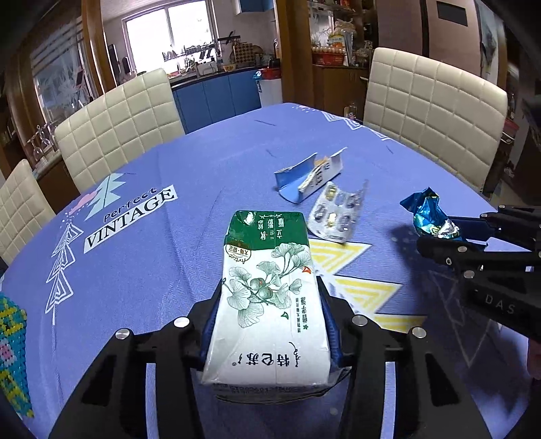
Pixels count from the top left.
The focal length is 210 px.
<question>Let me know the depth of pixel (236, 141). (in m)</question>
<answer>0.341 m</answer>
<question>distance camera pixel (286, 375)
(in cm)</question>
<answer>6.3 cm</answer>
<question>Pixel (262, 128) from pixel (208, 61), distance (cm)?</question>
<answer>322.1 cm</answer>
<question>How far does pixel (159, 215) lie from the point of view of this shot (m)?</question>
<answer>0.230 m</answer>
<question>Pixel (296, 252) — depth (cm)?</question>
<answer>11.1 cm</answer>
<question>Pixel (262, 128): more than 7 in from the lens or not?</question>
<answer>yep</answer>
